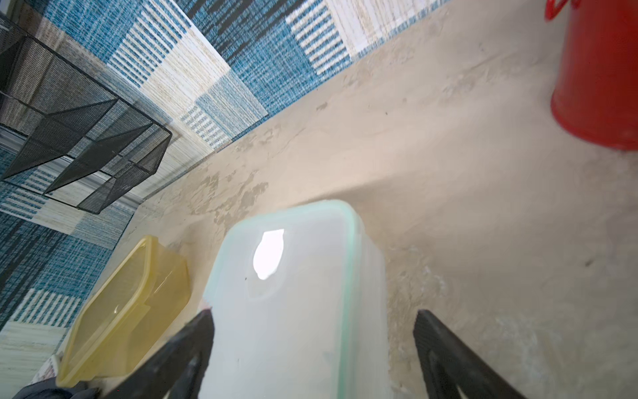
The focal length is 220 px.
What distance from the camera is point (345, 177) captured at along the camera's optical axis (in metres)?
0.266

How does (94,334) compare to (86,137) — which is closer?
(94,334)

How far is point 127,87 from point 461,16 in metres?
0.643

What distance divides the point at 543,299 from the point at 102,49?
0.708 meters

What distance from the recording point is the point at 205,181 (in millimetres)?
516

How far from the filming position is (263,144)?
0.434 m

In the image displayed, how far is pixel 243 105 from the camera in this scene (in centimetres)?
51.3

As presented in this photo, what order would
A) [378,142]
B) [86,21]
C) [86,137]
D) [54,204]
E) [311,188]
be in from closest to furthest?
[378,142] → [311,188] → [86,21] → [86,137] → [54,204]

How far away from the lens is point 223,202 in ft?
1.352

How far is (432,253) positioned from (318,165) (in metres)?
0.179

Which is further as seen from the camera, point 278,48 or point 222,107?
point 222,107

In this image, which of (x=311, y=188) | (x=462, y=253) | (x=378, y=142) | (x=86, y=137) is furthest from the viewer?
(x=86, y=137)

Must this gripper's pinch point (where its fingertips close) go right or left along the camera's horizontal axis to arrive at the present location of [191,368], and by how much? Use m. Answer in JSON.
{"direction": "left", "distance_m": 0.046}

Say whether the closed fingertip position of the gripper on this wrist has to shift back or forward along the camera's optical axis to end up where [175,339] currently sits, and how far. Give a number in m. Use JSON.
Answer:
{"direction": "back", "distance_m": 0.020}

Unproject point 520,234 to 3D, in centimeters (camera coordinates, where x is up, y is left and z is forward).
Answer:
(-2.3, -13.6, 14.8)

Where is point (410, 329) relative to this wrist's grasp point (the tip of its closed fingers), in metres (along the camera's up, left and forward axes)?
(-0.035, -0.066, 0.062)

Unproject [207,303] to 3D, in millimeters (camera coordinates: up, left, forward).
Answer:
(-81, 89, 184)

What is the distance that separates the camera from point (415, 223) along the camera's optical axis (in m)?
0.191

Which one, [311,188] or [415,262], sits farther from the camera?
[311,188]

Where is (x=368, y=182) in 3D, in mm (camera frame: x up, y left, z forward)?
(16, -57, 243)

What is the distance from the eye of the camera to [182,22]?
1.304 feet

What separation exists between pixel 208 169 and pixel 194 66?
207 millimetres

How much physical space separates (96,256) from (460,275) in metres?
0.961

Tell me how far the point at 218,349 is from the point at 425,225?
0.597ft

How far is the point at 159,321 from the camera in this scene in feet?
1.011

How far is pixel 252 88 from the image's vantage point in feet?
1.579

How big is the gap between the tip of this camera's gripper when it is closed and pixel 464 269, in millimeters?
120
